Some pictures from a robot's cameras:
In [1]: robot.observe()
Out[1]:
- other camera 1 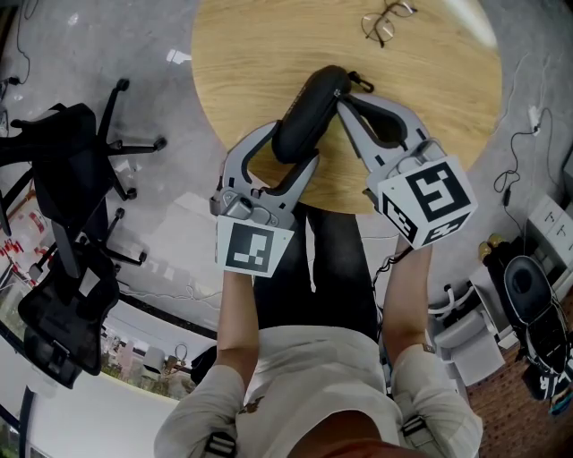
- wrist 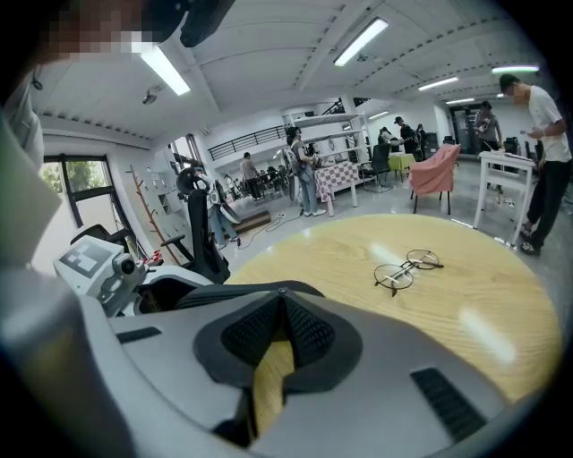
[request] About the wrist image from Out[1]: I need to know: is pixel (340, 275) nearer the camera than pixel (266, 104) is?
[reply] Yes.
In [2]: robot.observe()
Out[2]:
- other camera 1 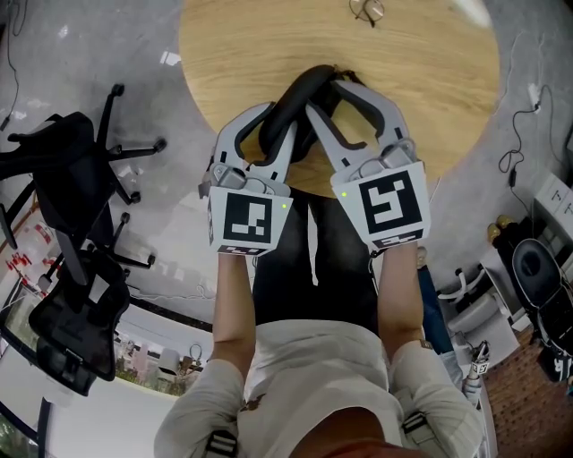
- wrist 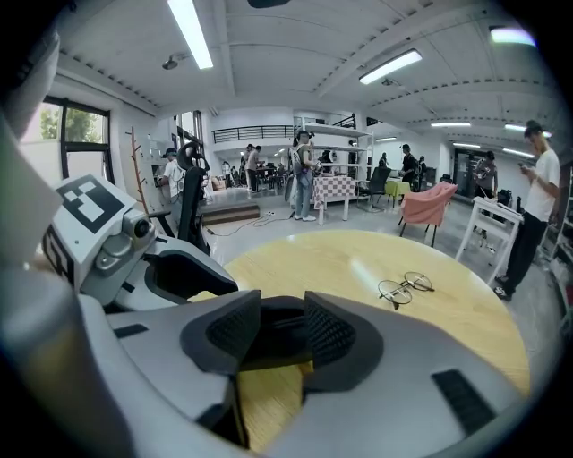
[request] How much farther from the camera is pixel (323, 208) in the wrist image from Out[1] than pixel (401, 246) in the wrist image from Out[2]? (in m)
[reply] 2.25 m.
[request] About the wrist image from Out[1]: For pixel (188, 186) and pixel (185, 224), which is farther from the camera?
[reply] Pixel (185, 224).
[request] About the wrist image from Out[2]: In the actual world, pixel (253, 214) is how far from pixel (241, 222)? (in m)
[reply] 0.33 m.
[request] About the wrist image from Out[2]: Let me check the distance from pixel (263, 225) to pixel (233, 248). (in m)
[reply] 0.77 m.
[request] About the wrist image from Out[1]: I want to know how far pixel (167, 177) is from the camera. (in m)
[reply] 2.41 m.
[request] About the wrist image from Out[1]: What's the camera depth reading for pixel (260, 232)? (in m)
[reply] 2.60 m.
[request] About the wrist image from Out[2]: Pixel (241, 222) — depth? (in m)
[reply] 2.79 m.
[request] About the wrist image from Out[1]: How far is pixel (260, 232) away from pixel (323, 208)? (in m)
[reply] 1.30 m.
